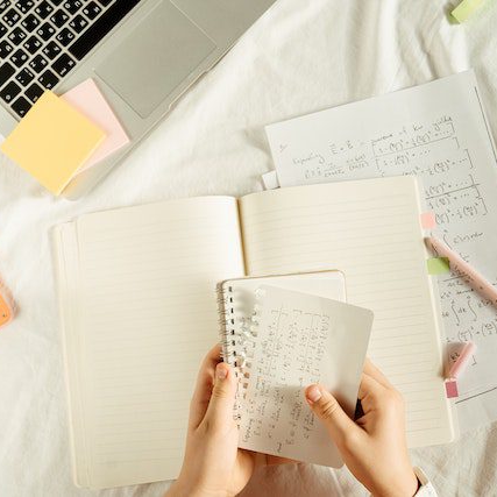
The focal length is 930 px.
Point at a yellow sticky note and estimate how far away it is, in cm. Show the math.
Location: (52, 142)
Endpoints: (23, 168), (83, 115)
Span in pixels = sqrt((83 - 23)^2 + (168 - 115)^2) = 80 px
Physical span: about 7.4 cm
Distance from the camera = focal length * physical span / span in pixels = 930 * 7.4 / 80 = 86.0 cm
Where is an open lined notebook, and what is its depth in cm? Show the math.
Location: (175, 306)
Endpoints: (66, 355), (423, 254)
Span in pixels = sqrt((423 - 66)^2 + (355 - 254)^2) = 371 px
Physical span: about 34.2 cm
Distance from the camera = focal length * physical span / span in pixels = 930 * 34.2 / 371 = 85.7 cm
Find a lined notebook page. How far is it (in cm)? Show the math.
Location: (148, 329)
Endpoints: (113, 485), (174, 201)
Span in pixels = sqrt((174 - 113)^2 + (485 - 201)^2) = 290 px
Physical span: about 26.7 cm
Distance from the camera = focal length * physical span / span in pixels = 930 * 26.7 / 290 = 85.6 cm
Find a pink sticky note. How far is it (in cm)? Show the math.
Location: (98, 118)
Endpoints: (83, 82), (111, 154)
Span in pixels = sqrt((111 - 83)^2 + (154 - 82)^2) = 77 px
Physical span: about 7.3 cm
Distance from the camera = focal length * physical span / span in pixels = 930 * 7.3 / 77 = 88.2 cm
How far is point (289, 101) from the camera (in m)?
0.905
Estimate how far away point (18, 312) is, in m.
0.890
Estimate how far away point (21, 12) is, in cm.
87.3
